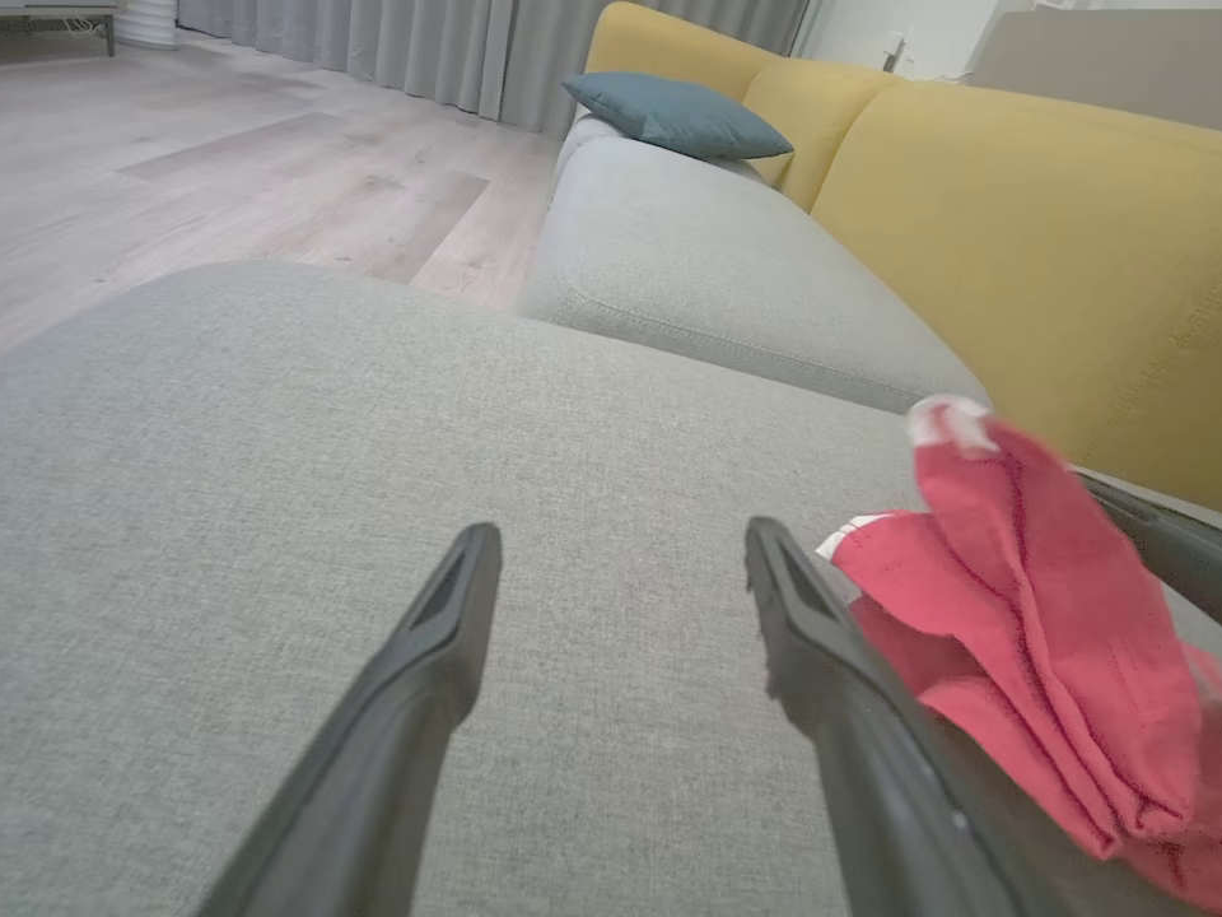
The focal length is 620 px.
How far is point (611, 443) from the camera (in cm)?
31.7
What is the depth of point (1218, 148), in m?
0.614
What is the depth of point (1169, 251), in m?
0.606
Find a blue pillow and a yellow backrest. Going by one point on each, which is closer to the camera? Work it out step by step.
Blue pillow: at (675, 113), depth ≈ 154.7 cm
Yellow backrest: at (1076, 255), depth ≈ 71.7 cm
Compare the depths: 71.7 < 154.7
Closer to the camera: yellow backrest
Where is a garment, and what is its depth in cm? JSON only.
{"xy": [1026, 636], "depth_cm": 19.2}
